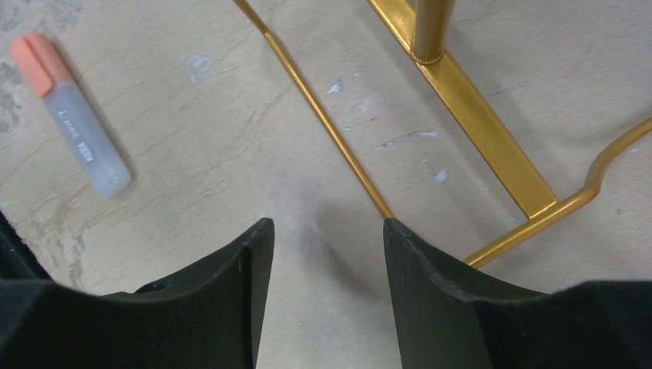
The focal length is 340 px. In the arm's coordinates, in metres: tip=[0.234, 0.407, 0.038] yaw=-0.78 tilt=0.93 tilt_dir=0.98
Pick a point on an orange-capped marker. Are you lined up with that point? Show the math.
Orange-capped marker: pixel (32, 51)
Going straight down, the gripper lands at: (342, 219)
Error right in the image ≈ -0.191 m
Error up in the image ≈ 0.102 m
Image right, in the arm's axes = (cos(yaw), sin(yaw)) = (cos(-0.78), sin(-0.78)) = (0.711, -0.703)
Image up, in the arm's axes = (-sin(yaw), cos(yaw)) = (0.703, 0.711)
Move = error right × image right + error up × image up = -0.191 × (0.711, -0.703) + 0.102 × (0.703, 0.711) = (-0.064, 0.207) m
Goal = tip + move = (0.234, 0.407) + (-0.064, 0.207) = (0.170, 0.614) m
Distance to move = √((-0.064)² + 0.207²) = 0.217 m
Lined up (within 0.02 m)? 0.217 ≥ 0.02, so no
